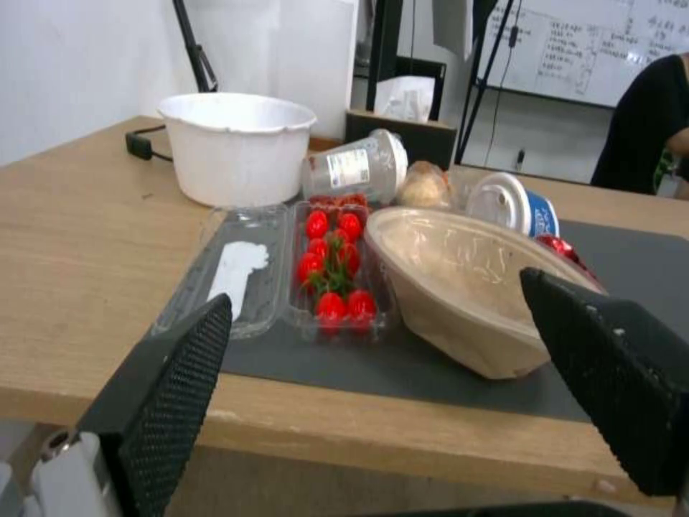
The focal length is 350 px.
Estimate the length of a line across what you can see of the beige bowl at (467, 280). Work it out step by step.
Real size ≈ 11.7 cm
Edges: (430, 342), (501, 227)
Size in pixels = √((501 − 430)² + (342 − 227)²) = 135 px
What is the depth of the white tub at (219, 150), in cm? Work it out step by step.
Real size ≈ 17.7 cm
Edges: (172, 150), (306, 150)
Size in pixels = 306 − 172 = 134 px
Depth = focal length × real size ÷ size in pixels = 350 × 17.7 ÷ 134 = 46.2 cm
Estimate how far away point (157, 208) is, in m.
0.451
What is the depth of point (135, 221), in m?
0.419
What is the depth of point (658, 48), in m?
2.364
